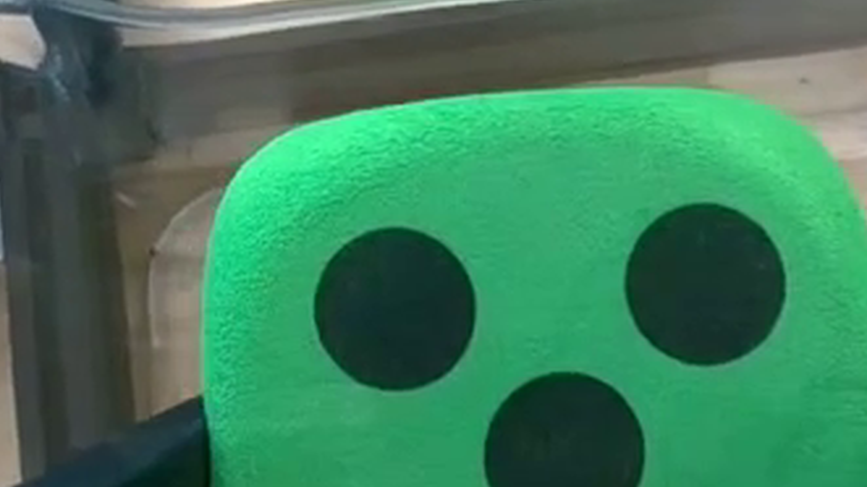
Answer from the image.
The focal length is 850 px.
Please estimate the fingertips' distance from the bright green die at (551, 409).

2.4 centimetres

